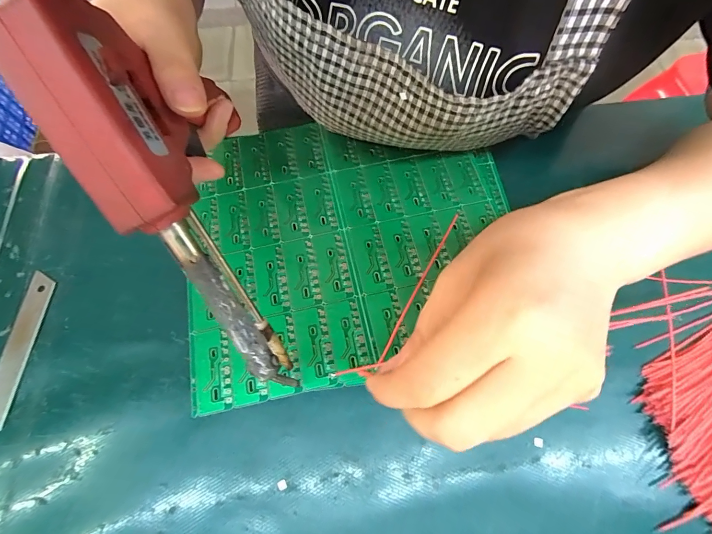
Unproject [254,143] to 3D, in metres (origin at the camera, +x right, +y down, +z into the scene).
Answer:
(-0.077, -0.094, 0.262)

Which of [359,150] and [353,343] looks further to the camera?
[359,150]

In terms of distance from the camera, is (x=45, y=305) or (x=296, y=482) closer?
(x=296, y=482)

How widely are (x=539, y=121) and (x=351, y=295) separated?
16.0 centimetres

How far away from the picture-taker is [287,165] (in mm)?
255

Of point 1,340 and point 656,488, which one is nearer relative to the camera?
point 656,488

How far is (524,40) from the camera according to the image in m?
0.172

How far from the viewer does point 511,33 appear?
17.4 centimetres

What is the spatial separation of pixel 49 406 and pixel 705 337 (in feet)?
1.373

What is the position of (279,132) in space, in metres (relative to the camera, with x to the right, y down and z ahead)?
(-0.059, -0.105, 0.268)

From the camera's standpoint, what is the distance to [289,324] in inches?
8.42

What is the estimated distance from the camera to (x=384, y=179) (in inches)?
9.85

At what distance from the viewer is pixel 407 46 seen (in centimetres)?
20.3

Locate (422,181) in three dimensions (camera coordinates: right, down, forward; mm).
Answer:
(48, -62, 249)

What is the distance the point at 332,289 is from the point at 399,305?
4.3cm

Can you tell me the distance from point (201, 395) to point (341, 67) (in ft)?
0.674

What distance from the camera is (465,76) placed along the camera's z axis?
0.632ft

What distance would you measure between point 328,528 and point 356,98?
0.254m

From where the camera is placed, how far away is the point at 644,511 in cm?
19.7

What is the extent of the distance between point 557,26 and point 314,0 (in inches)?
4.89

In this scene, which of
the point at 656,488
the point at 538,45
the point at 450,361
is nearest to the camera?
the point at 450,361

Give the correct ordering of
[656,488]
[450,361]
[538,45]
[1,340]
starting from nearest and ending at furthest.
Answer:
[450,361]
[538,45]
[656,488]
[1,340]

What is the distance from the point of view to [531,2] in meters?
0.163
